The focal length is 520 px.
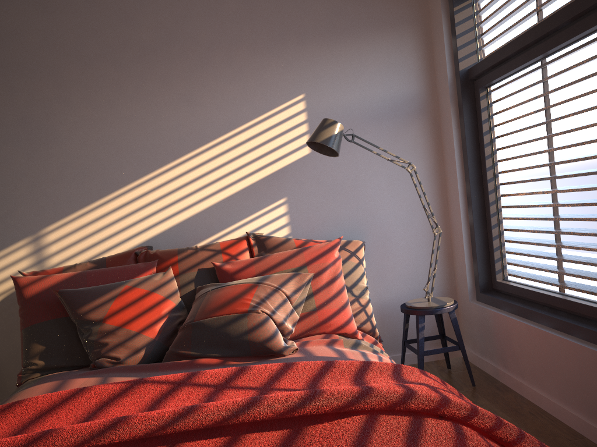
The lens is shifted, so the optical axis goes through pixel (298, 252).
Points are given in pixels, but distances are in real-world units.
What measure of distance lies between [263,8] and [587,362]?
2690mm

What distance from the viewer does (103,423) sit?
1.35 metres

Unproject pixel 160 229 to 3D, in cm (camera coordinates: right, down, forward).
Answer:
(-88, -15, 328)

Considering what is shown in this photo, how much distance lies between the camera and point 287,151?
3326mm

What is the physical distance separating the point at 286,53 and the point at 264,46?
5.6 inches

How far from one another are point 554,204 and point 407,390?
5.28 feet

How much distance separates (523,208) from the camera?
2861 millimetres

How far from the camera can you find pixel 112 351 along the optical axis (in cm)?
237

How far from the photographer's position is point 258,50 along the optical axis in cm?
326

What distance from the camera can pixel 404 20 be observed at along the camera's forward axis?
11.0 ft

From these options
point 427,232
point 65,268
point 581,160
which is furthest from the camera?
point 427,232

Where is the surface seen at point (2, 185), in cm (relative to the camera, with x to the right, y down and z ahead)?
(-181, -40, 316)

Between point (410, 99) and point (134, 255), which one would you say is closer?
point (134, 255)

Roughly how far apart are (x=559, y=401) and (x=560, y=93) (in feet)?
4.77

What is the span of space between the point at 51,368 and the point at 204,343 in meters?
0.80

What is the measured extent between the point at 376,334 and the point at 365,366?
120 centimetres

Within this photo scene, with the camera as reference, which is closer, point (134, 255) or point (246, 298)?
point (246, 298)

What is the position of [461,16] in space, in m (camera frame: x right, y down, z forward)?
(0.99, -1.43, 3.13)

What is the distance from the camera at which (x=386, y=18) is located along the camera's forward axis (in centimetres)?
333

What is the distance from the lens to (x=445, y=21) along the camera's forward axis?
10.4 feet

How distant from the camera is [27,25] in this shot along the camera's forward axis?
3109 mm

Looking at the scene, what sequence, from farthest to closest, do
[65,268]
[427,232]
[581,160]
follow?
1. [427,232]
2. [65,268]
3. [581,160]

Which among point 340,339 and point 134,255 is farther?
point 134,255
